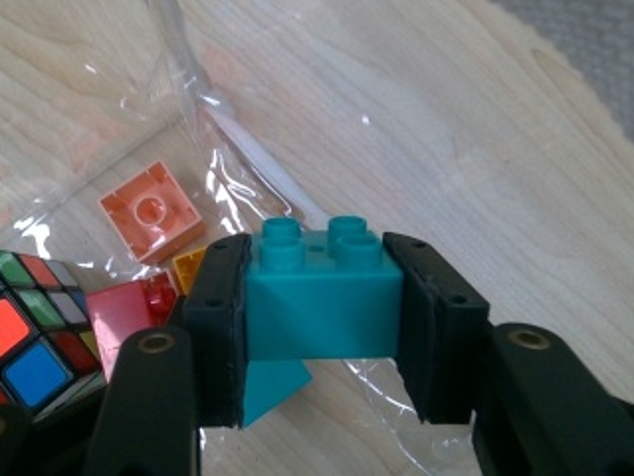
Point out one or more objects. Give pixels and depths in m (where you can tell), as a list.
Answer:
- teal brick [323,294]: 0.092 m
- clear bag [185,90]
- orange brick [151,211]: 0.167 m
- red brick [119,316]: 0.131 m

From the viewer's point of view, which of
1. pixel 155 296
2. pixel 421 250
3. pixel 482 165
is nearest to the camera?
pixel 421 250

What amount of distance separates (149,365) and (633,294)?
22.0 cm

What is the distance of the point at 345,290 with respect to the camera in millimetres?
92

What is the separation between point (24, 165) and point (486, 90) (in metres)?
0.221

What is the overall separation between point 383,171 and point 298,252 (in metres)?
0.119

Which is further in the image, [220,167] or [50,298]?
[220,167]

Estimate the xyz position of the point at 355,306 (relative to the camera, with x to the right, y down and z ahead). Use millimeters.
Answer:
(8, 15, 93)

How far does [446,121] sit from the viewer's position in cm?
21.0

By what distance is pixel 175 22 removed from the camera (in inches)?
8.04

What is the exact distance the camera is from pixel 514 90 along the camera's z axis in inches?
8.52

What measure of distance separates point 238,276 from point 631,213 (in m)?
0.206

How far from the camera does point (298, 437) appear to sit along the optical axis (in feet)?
0.595

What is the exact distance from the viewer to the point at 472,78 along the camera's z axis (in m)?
0.215

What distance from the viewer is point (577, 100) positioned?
0.219 m

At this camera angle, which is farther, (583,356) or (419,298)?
(583,356)

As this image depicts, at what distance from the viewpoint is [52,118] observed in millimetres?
191

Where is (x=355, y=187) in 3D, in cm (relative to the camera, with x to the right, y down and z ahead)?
(1.7, -2.3, 20.1)
